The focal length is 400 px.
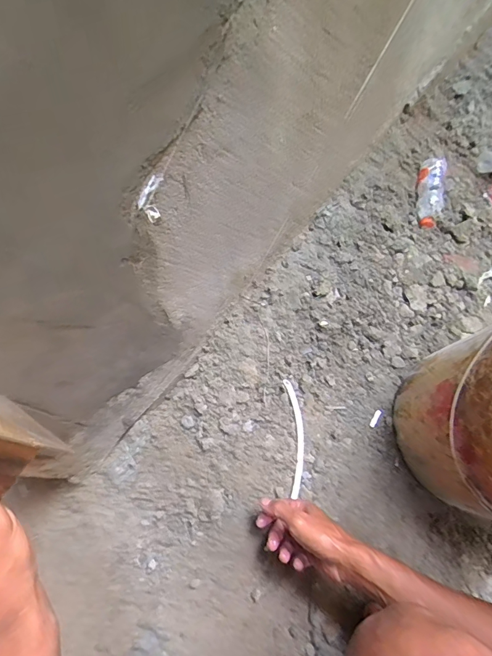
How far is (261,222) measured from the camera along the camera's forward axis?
57.3 centimetres

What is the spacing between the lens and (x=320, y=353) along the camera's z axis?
68.2 centimetres

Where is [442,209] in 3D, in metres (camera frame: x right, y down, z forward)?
(0.386, -0.232, 0.787)

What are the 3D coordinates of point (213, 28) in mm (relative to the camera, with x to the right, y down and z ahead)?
(-25, -225, 300)

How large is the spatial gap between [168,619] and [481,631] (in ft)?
1.289

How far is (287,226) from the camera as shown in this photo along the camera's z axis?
0.659 m

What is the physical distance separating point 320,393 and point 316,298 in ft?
0.536

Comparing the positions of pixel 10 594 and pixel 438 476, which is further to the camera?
pixel 438 476

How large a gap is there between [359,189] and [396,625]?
2.265ft

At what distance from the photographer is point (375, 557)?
0.480 m

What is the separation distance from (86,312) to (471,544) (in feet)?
2.145

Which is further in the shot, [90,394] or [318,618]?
[318,618]

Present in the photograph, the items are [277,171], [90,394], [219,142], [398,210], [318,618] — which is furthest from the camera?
[398,210]

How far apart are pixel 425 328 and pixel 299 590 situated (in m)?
0.478

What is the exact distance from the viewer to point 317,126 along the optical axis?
54.0cm

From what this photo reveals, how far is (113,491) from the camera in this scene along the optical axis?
1.903 ft

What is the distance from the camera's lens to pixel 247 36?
13.23 inches

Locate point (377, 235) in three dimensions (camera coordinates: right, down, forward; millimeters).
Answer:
(247, -174, 749)

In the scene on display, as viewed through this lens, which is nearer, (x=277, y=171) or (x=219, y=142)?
(x=219, y=142)

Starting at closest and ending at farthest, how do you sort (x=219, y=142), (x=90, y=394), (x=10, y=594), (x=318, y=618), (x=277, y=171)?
1. (x=10, y=594)
2. (x=219, y=142)
3. (x=90, y=394)
4. (x=277, y=171)
5. (x=318, y=618)

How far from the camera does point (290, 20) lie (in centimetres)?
36.8

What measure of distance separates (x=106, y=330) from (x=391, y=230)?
56.8 cm

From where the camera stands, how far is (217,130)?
14.80 inches
